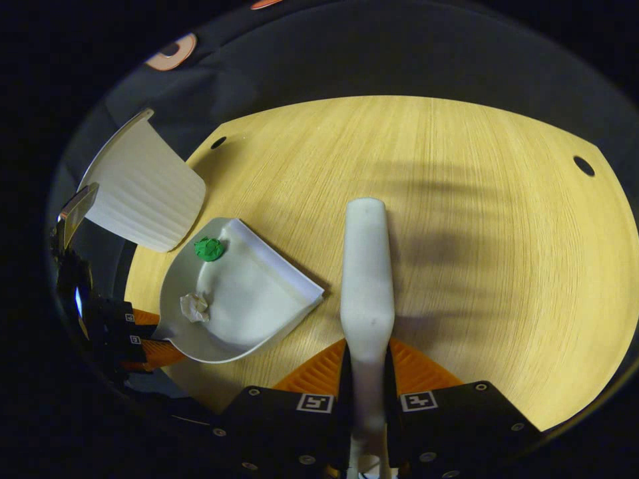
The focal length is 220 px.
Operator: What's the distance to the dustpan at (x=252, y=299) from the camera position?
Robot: 222 mm
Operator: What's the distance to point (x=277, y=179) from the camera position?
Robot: 295 mm
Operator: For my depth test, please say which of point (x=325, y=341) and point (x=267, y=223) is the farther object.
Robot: point (x=267, y=223)
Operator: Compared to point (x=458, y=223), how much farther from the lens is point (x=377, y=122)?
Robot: 104 mm
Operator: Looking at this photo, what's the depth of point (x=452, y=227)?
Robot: 177 mm
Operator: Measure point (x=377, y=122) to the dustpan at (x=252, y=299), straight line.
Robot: 333 mm
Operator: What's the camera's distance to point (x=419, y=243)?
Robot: 184 mm
